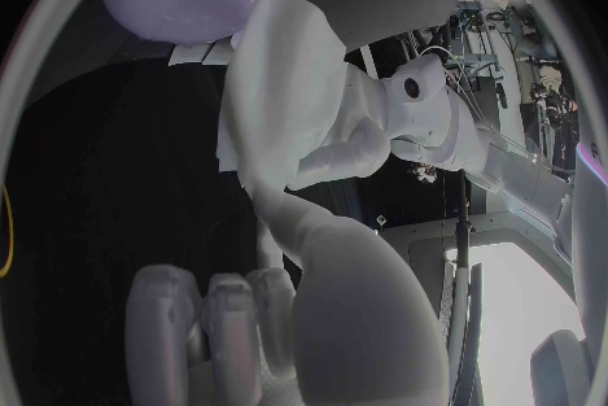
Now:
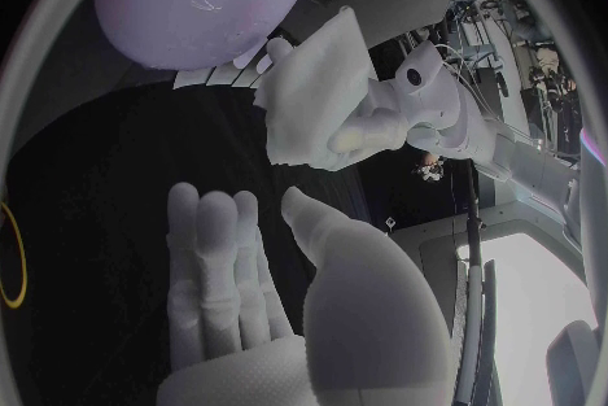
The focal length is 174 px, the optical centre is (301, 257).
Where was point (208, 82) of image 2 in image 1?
[204, 61]
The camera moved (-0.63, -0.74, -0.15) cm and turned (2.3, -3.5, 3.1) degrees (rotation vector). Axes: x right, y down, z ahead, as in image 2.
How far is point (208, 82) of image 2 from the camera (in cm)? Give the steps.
Same point in image 1: (204, 61)
Lens distortion: too large to triangulate
Depth by eye ≈ 26.5 cm
